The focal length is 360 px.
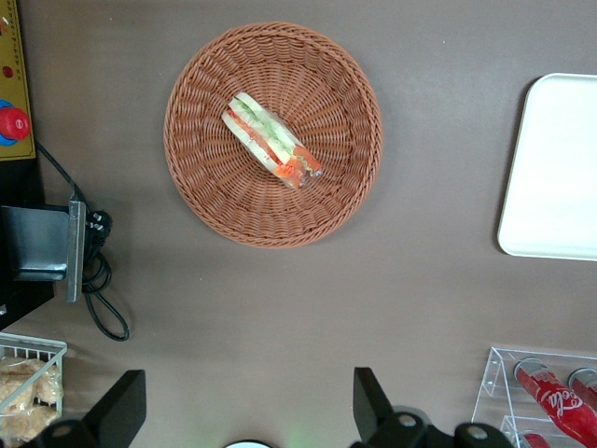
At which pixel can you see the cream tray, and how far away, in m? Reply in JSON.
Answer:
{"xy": [560, 187], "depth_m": 0.534}

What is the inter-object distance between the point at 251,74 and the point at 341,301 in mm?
371

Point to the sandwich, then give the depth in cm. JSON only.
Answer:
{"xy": [270, 143], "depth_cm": 42.5}

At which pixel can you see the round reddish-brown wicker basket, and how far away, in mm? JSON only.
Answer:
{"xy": [224, 197], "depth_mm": 543}

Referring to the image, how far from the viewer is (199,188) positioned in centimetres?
51.8

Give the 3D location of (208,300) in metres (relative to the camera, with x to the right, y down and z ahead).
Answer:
(-0.154, 0.119, 0.601)

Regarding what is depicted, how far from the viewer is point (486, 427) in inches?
3.90

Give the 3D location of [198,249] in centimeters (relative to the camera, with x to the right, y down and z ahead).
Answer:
(-16.5, 3.4, 57.9)

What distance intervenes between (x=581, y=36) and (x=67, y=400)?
1005 mm

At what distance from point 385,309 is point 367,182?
229 millimetres

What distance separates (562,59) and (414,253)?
1.096 feet

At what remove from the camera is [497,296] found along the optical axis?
584 mm

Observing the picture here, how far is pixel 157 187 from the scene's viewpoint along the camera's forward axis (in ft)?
1.820

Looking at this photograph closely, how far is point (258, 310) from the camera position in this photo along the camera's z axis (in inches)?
23.75

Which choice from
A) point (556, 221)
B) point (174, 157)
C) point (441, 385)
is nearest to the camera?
point (174, 157)

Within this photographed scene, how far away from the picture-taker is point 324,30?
0.493 m

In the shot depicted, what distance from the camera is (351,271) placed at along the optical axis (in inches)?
22.87

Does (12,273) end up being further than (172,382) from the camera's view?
No

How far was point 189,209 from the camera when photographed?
22.13 inches
